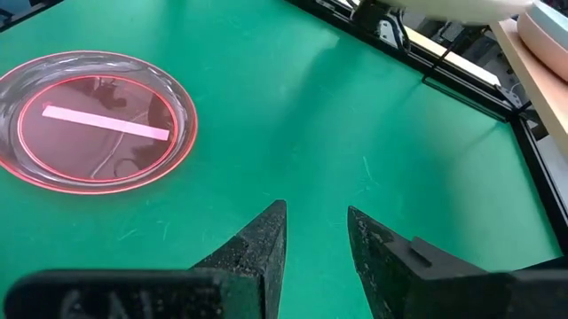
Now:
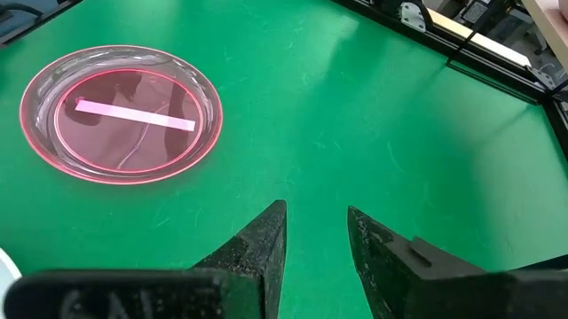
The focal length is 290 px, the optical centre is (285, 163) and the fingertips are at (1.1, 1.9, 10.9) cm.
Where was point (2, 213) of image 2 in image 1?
out of view
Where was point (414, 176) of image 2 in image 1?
[388, 189]
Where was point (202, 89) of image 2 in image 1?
[177, 98]
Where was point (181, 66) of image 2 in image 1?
[156, 73]
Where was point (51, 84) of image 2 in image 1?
[15, 89]
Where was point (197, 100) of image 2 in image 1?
[172, 109]
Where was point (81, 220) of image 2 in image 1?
[41, 230]
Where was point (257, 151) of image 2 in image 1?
[232, 161]
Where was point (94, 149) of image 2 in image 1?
[63, 157]
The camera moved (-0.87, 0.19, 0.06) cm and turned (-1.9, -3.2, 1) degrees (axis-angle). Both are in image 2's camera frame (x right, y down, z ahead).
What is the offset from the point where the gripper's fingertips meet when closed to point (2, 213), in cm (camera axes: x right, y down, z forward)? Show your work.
Same point in image 1: out of view, so can't triangulate
Depth ≈ 19.3 cm
Right of the camera ≈ -19.1 cm
Down from the camera ≈ 3.4 cm
From the fingertips = (right, down, depth) - fingertips = (-19.1, 3.4, 19.3) - (1.1, 1.9, 10.9) = (-20.2, 1.5, 8.4) cm
Would closing now pinch that exact spot? no
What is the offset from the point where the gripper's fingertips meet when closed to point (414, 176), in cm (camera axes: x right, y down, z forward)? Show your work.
Same point in image 1: (388, 189)
Lens distortion: small
Without the rotation = (388, 189) rotated by (1.9, 3.2, -1) degrees = (407, 178)
Shift in x = 407 - 414 = -7 px, too small to triangulate
Depth ≈ 33.3 cm
Right of the camera = (x - centre x) × depth / focal length = (414 - 285) × 33.3 / 290 = 14.8 cm
Down from the camera = (y - centre y) × depth / focal length = (176 - 163) × 33.3 / 290 = 1.5 cm
From the fingertips = (right, down, depth) - fingertips = (14.8, 1.5, 33.3) - (1.1, 1.9, 10.9) = (13.7, -0.4, 22.4) cm
Would closing now pinch that exact spot? no
